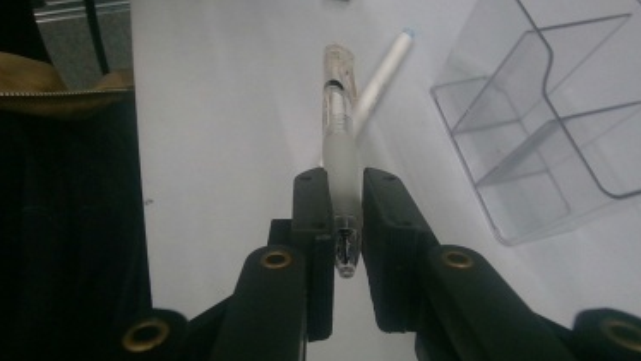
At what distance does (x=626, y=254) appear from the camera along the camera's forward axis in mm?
244

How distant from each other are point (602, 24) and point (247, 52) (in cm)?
21.8

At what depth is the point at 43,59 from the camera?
346 millimetres

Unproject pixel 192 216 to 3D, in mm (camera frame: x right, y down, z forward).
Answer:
(-79, 22, 227)

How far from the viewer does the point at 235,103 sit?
0.262 m

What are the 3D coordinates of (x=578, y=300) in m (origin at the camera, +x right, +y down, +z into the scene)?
(0.154, 0.072, 0.229)

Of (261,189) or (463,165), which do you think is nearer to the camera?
(261,189)

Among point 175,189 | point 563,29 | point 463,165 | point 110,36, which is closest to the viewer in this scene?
point 563,29

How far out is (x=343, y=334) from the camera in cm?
20.9

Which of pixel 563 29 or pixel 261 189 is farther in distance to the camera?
pixel 261 189

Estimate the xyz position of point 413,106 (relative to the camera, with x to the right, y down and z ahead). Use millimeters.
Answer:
(68, -54, 274)

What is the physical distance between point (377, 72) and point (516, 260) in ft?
0.511

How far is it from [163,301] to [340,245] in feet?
0.521

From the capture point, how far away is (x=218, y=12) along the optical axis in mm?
294

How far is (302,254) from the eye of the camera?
0.237ft

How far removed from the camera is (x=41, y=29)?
42.02 inches

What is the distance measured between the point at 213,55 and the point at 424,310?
256 mm

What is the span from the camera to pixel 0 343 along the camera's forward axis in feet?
0.597

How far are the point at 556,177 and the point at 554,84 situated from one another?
0.085m

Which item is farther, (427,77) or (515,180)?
(427,77)

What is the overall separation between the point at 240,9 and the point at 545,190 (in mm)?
253

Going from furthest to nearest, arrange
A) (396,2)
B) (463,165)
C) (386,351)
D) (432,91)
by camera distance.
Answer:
1. (396,2)
2. (432,91)
3. (463,165)
4. (386,351)

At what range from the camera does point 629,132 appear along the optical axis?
0.657 feet
